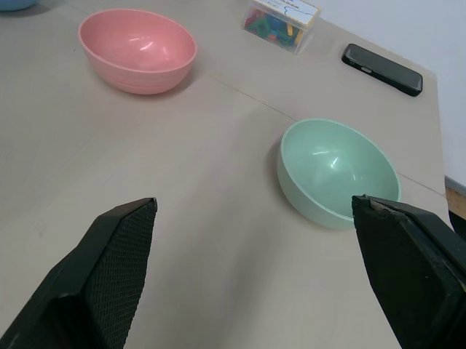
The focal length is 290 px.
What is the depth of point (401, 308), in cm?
7.1
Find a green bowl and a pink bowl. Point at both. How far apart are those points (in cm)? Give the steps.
Green bowl: at (329, 163), depth ~ 35.3 cm
Pink bowl: at (143, 52), depth ~ 39.1 cm
Gap in the image plane ~ 28.6 cm
Depth gap = 39.1 - 35.3 = 3.8 cm
Total distance = sqrt(gap in the image plane**2 + depth gap**2) = sqrt(28.6**2 + 3.8**2) = 28.9 cm
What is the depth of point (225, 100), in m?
0.400
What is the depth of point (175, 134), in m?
0.336
